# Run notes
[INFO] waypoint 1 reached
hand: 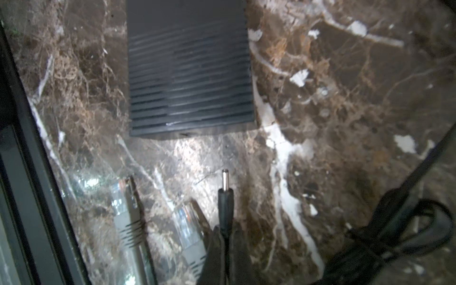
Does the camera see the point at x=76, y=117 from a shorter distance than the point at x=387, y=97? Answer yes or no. no
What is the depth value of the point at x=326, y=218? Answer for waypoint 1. 8.9cm
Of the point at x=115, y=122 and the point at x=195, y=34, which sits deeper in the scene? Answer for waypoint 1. the point at x=115, y=122
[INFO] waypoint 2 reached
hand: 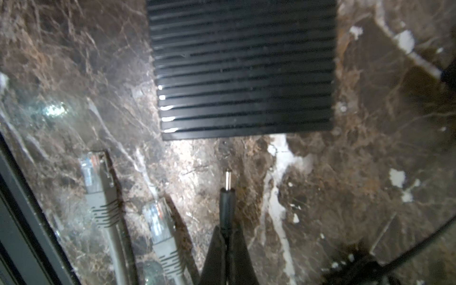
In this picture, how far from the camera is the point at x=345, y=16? 7.4cm
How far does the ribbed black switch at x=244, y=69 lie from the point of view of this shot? 8.1cm
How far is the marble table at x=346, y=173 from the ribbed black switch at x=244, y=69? 7.6cm
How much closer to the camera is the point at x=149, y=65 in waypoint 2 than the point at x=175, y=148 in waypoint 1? 2.3cm
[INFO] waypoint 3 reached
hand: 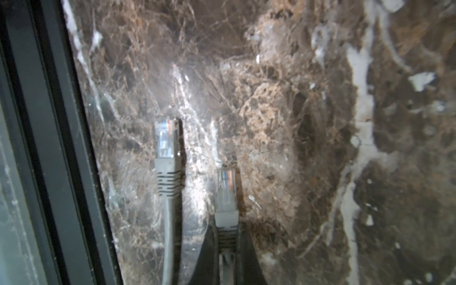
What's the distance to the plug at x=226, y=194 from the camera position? 9.1cm
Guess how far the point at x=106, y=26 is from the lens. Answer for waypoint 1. 12.3cm
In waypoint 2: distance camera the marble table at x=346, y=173 8.8cm
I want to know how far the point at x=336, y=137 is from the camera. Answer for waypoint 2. 8.5cm
